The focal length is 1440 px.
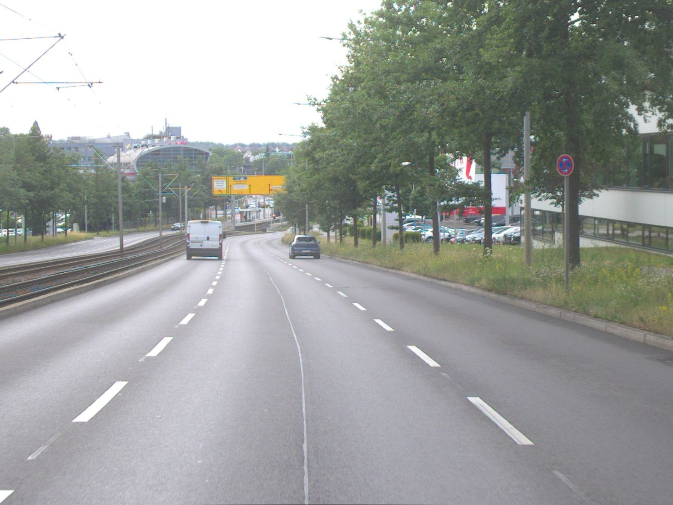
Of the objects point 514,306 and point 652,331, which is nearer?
point 652,331

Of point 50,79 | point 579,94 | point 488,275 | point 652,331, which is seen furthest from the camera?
point 50,79

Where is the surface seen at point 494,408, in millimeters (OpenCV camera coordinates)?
(1363, 1339, 12507)

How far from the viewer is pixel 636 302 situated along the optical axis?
77.4ft

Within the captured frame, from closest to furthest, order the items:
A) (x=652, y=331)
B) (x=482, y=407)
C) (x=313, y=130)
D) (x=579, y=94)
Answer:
1. (x=482, y=407)
2. (x=652, y=331)
3. (x=579, y=94)
4. (x=313, y=130)

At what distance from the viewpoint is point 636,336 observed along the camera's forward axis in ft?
68.3

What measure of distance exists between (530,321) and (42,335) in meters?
8.80

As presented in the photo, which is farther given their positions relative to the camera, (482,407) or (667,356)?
(667,356)

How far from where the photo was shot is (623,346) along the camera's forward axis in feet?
64.1

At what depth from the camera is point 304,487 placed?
8.59 metres

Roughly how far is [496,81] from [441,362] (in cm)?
1679

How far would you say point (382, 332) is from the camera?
854 inches

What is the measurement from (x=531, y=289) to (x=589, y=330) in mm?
9045

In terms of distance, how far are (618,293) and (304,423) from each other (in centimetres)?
1628

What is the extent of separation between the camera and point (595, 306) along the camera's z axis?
24.5 m

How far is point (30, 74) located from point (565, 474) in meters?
35.1

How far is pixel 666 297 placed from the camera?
2296 centimetres

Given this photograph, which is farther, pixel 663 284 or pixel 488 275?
pixel 488 275

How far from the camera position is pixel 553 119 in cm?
3381

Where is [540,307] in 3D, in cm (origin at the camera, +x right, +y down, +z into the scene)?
(402, 107, 2850)

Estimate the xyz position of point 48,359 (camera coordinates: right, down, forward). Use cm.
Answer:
(-331, 122, 1649)

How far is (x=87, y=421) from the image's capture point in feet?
37.0

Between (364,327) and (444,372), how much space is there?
22.9 feet
